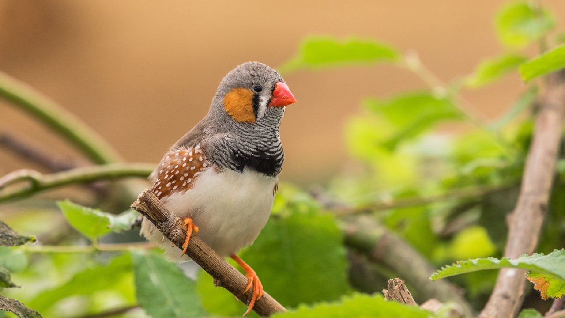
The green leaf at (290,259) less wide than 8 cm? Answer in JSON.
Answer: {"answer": true}
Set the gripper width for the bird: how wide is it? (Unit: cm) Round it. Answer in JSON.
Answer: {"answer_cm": 4}
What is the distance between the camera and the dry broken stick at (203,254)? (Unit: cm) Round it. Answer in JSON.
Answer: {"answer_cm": 29}
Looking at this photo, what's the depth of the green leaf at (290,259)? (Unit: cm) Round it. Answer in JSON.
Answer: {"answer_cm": 38}
